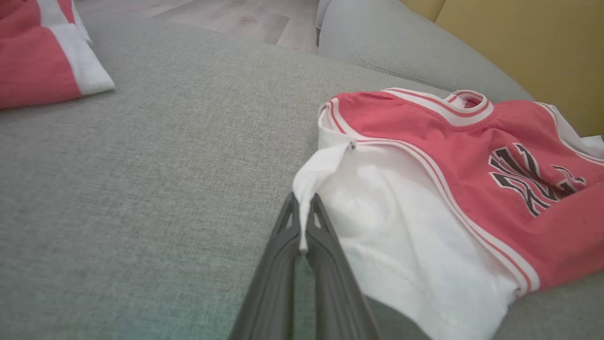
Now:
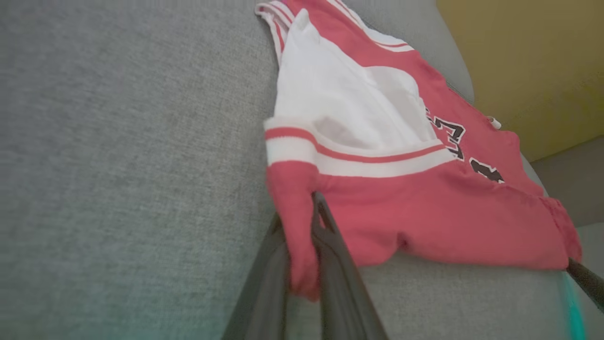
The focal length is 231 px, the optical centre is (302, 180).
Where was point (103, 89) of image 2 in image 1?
[273, 132]
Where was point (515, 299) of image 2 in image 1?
out of view
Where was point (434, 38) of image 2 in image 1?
[483, 73]
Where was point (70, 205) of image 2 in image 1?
[272, 184]
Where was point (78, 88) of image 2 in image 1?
[262, 133]
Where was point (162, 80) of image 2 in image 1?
[299, 125]
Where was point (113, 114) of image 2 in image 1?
[281, 143]
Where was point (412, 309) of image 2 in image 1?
hidden
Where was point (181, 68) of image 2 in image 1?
[307, 119]
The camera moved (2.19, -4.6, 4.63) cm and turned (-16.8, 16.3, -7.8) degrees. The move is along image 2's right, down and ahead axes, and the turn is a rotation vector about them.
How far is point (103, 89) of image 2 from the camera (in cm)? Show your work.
Match in image 1: (273, 132)
Lens distortion: too large to triangulate
Depth ~ 8.4 cm
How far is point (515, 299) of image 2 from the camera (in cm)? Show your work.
Match in image 1: out of view, so can't triangulate
Depth ~ 18.4 cm
